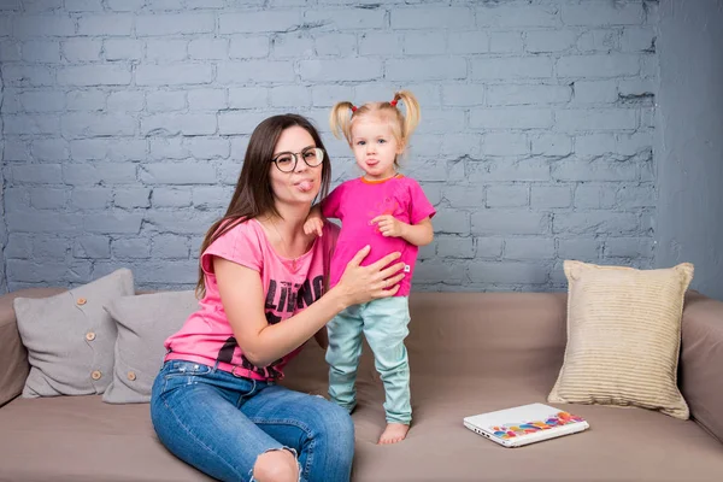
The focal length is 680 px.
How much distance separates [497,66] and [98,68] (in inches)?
60.4

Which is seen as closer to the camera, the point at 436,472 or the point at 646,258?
the point at 436,472

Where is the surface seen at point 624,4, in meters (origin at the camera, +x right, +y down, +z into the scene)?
(0.96, -0.87, 2.49)

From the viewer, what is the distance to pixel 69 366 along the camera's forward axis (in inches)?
90.1

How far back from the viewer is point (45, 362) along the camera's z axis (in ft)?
7.54

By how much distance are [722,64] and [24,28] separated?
263cm

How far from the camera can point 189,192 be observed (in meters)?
2.66

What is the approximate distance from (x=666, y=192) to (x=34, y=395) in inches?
92.5

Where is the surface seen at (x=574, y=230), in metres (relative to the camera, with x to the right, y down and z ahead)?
(0.81, -0.04, 2.58)

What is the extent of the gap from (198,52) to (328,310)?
1327mm

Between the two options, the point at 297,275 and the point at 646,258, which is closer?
the point at 297,275

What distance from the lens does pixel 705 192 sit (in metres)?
2.49

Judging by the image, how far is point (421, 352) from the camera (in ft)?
8.00

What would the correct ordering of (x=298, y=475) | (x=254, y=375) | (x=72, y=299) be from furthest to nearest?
(x=72, y=299), (x=254, y=375), (x=298, y=475)

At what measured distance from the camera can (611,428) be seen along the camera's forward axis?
194 centimetres

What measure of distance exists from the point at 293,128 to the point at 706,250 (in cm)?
161

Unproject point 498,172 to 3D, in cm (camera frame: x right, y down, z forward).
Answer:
(52, -26, 257)

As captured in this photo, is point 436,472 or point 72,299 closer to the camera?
point 436,472

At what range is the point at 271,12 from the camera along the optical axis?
101 inches

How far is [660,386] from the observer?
2.07 meters

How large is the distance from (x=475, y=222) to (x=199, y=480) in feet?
4.60

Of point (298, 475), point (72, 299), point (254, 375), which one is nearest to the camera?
point (298, 475)

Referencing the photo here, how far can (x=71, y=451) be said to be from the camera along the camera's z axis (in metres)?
1.82
